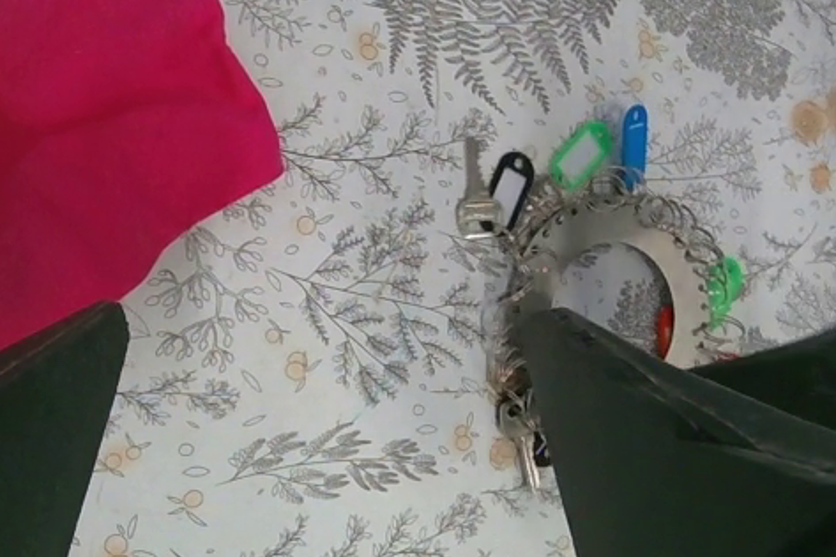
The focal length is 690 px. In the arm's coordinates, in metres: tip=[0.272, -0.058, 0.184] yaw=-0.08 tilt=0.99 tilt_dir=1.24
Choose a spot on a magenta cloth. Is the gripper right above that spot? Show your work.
Magenta cloth: at (15, 91)
Spot straight below the gripper: (190, 296)
Error right in the picture ≈ -0.072 m
Error up in the picture ≈ 0.075 m
Picture right, in the arm's axes = (cos(yaw), sin(yaw)) = (cos(-0.08), sin(-0.08)) = (0.997, -0.080)
Picture up, in the arm's axes = (-sin(yaw), cos(yaw)) = (0.080, 0.997)
Move = error right × picture right + error up × picture up = -0.072 × (0.997, -0.080) + 0.075 × (0.080, 0.997) = (-0.066, 0.081) m
Target = tip + move = (0.272, -0.058) + (-0.066, 0.081) = (0.206, 0.023) m
Distance to move = √((-0.066)² + 0.081²) = 0.104 m
Lined up (within 0.02 m)? 0.104 ≥ 0.02, so no
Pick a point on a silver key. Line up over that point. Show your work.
Silver key: at (479, 213)
Spot straight below the gripper: (190, 296)
Error right in the picture ≈ 0.151 m
Error up in the picture ≈ 0.043 m
Picture right, in the arm's axes = (cos(yaw), sin(yaw)) = (cos(-0.08), sin(-0.08)) = (0.997, -0.080)
Picture up, in the arm's axes = (-sin(yaw), cos(yaw)) = (0.080, 0.997)
Move = error right × picture right + error up × picture up = 0.151 × (0.997, -0.080) + 0.043 × (0.080, 0.997) = (0.154, 0.031) m
Target = tip + move = (0.272, -0.058) + (0.154, 0.031) = (0.426, -0.027) m
Distance to move = √(0.154² + 0.031²) = 0.157 m
Lined up already (within 0.02 m)? 0.157 ≥ 0.02, so no
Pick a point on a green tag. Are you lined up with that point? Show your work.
Green tag: at (585, 152)
Spot straight below the gripper: (190, 296)
Error right in the picture ≈ 0.219 m
Error up in the picture ≈ 0.080 m
Picture right, in the arm's axes = (cos(yaw), sin(yaw)) = (cos(-0.08), sin(-0.08)) = (0.997, -0.080)
Picture up, in the arm's axes = (-sin(yaw), cos(yaw)) = (0.080, 0.997)
Move = error right × picture right + error up × picture up = 0.219 × (0.997, -0.080) + 0.080 × (0.080, 0.997) = (0.225, 0.062) m
Target = tip + move = (0.272, -0.058) + (0.225, 0.062) = (0.497, 0.004) m
Distance to move = √(0.225² + 0.062²) = 0.233 m
Lined up (within 0.02 m)? 0.233 ≥ 0.02, so no
